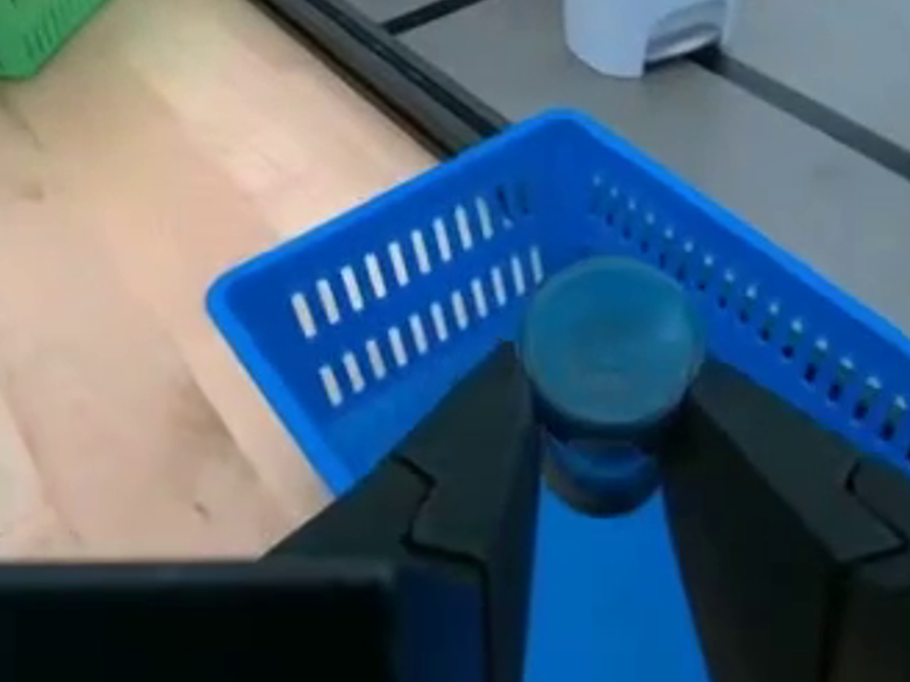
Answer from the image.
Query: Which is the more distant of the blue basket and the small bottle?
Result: The blue basket.
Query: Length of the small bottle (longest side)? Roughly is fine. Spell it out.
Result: One inch.
